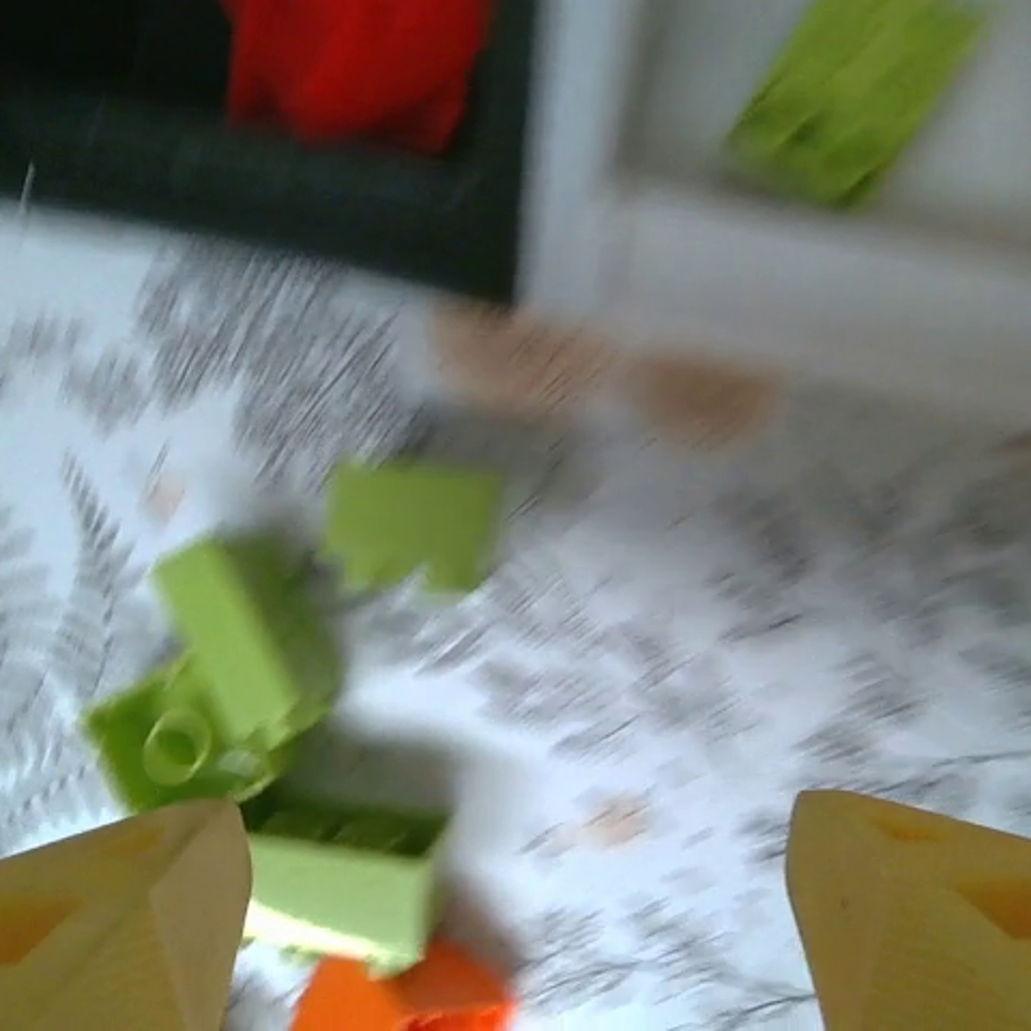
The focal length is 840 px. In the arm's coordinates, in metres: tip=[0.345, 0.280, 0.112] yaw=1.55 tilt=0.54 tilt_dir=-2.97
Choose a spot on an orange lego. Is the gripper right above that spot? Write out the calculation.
Orange lego: pixel (407, 993)
Where the gripper would land: (563, 713)
Error right in the picture ≈ -0.031 m
Error up in the picture ≈ -0.052 m
Picture right, in the arm's axes = (cos(yaw), sin(yaw)) = (cos(1.55), sin(1.55)) = (0.021, 1.000)
Picture up, in the arm's axes = (-sin(yaw), cos(yaw)) = (-1.000, 0.021)
Move = error right * picture right + error up * picture up = -0.031 * (0.021, 1.000) + (-0.052) * (-1.000, 0.021) = (0.051, -0.032) m
New position = tip + move = (0.345, 0.280) + (0.051, -0.032) = (0.396, 0.248) m
Length of the move = sqrt(0.051^2 + (-0.032)^2) = 0.060 m
Lined up (within 0.02 m)? 0.060 >= 0.02, so no
